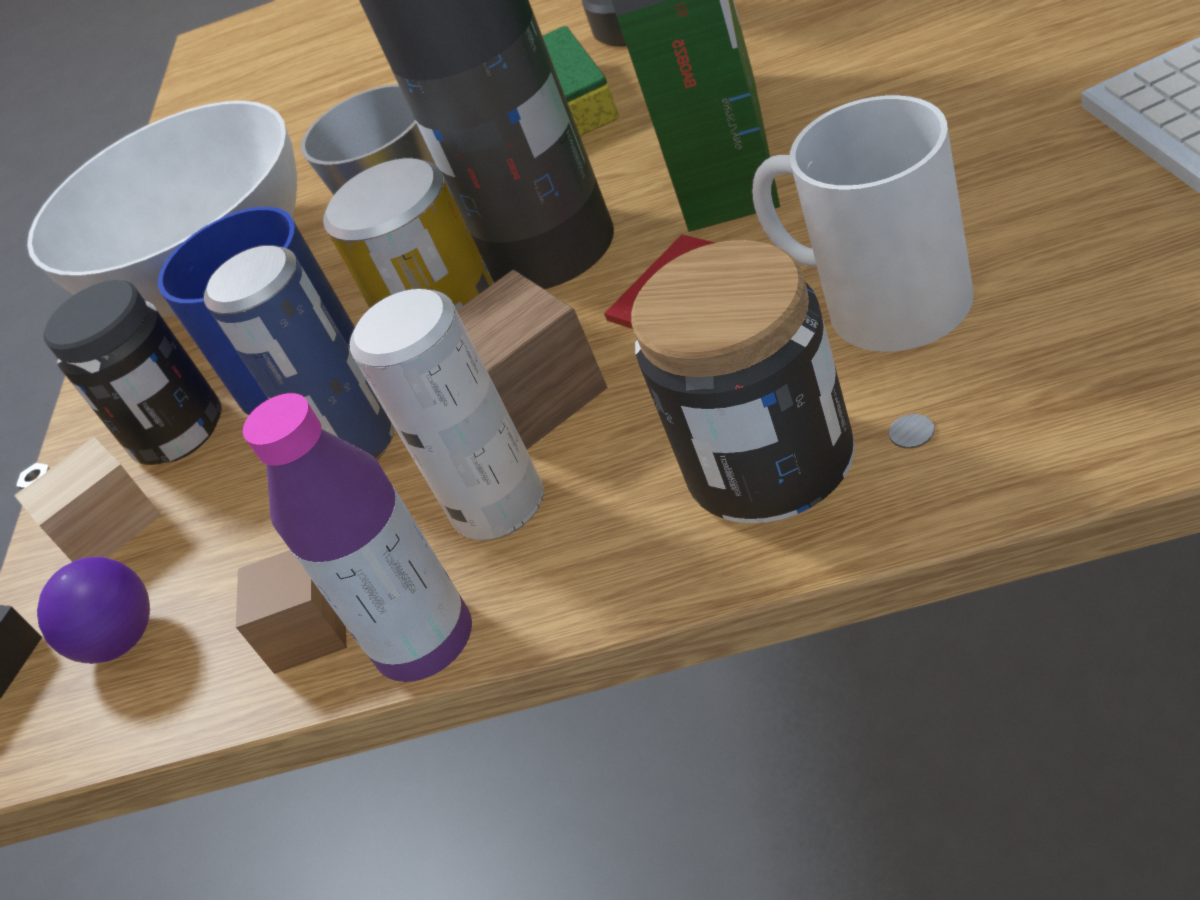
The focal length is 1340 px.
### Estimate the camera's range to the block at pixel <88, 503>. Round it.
77 cm.

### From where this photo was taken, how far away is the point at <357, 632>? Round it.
63 cm.

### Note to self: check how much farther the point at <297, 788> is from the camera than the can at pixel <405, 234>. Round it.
75 cm.

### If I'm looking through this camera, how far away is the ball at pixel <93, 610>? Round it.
69 cm.

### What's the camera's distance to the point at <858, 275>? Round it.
67 cm.

